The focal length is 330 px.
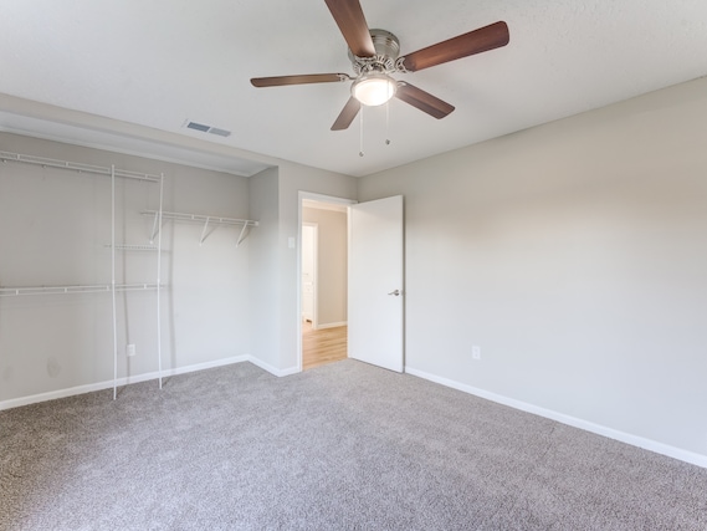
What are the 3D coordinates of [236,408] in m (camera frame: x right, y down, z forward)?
(-1.03, 1.25, 2.91)

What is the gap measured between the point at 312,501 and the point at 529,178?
2.87m

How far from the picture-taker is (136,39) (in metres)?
1.72

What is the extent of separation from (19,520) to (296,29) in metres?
2.78

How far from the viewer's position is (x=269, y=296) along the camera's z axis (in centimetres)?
393

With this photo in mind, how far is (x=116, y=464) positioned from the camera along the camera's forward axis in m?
2.09

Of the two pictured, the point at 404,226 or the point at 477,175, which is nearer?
the point at 477,175

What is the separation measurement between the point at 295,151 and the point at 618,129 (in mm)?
2713

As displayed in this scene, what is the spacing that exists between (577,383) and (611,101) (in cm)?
211

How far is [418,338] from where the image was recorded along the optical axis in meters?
3.77

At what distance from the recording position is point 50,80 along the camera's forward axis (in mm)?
2110

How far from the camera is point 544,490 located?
1911mm

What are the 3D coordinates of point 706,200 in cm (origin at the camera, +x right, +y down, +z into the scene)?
(221, -40, 214)

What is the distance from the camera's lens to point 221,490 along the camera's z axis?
6.15 feet

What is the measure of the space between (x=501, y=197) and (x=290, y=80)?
2.22 metres

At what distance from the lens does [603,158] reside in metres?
2.51

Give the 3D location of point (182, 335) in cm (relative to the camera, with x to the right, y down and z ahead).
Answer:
(-197, 80, 381)

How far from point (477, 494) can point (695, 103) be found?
274cm

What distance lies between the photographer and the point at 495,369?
3.13 m

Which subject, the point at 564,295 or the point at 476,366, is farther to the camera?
the point at 476,366

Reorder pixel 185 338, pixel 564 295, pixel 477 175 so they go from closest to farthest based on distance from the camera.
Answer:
pixel 564 295 → pixel 477 175 → pixel 185 338

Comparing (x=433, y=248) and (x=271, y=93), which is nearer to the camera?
(x=271, y=93)

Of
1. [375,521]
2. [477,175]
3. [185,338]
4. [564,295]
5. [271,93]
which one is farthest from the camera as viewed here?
[185,338]
